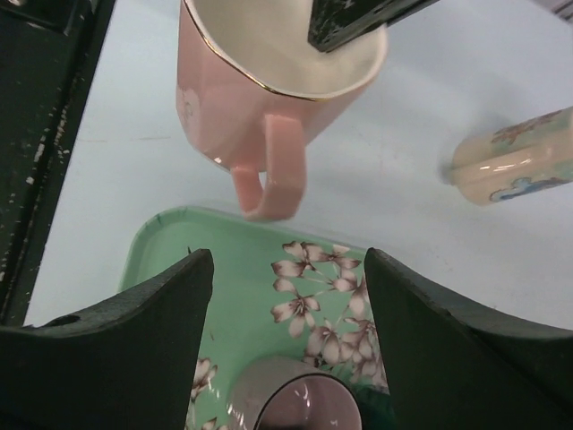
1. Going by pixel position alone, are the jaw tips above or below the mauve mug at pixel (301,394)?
Above.
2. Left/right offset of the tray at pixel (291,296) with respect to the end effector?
0.2 cm right.
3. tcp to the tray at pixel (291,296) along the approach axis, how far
7.6 cm.
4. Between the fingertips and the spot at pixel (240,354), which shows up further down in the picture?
The spot at pixel (240,354).
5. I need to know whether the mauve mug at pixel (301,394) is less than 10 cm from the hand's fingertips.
No.
